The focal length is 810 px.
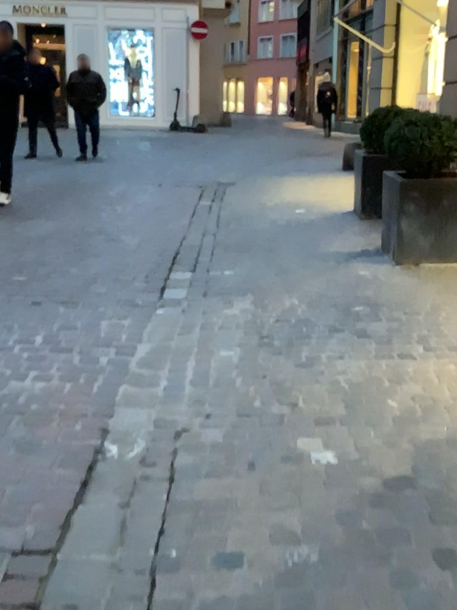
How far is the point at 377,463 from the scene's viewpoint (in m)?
2.69

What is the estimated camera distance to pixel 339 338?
394cm

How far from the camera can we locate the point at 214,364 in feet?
11.9

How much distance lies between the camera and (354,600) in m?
2.00

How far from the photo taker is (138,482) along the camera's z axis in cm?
261

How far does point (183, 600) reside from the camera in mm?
2024

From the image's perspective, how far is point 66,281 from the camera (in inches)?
192

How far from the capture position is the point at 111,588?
2.08 meters

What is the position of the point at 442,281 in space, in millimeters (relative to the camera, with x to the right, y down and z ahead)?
(1303, -144, 4881)

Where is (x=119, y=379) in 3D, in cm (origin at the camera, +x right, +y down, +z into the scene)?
(-45, 31, 345)

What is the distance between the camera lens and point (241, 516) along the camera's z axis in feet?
7.84

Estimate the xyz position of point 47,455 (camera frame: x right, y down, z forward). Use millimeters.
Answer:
(-599, 499, 2764)
